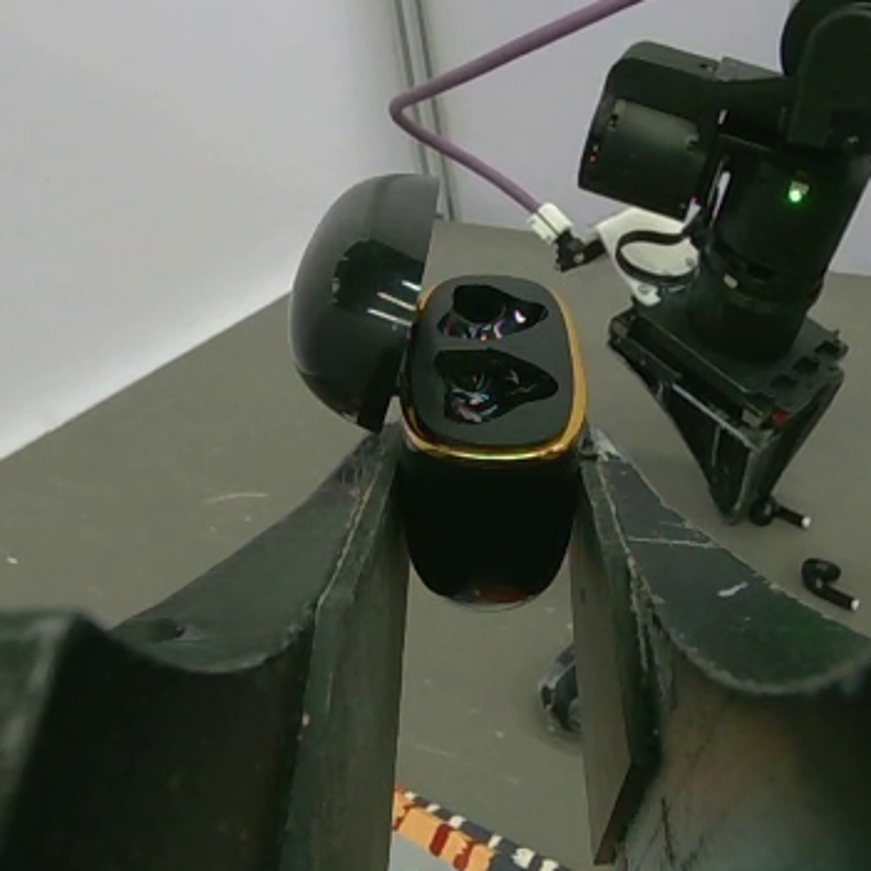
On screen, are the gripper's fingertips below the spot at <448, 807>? no
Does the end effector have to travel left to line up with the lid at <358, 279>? yes
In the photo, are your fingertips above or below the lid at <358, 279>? below
